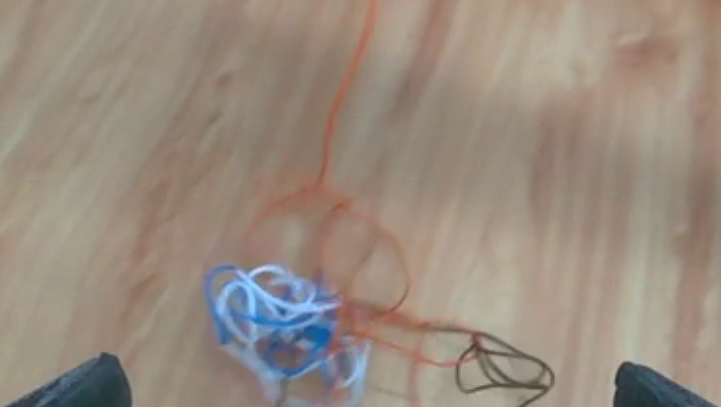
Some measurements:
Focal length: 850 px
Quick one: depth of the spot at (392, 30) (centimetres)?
56.6 cm.
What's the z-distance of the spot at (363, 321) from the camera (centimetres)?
46.4 cm.
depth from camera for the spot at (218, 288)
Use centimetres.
47.1 cm.
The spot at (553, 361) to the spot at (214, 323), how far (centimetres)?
18.6 cm.
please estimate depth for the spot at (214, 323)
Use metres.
0.461 m.
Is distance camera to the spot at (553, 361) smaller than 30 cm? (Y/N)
N.
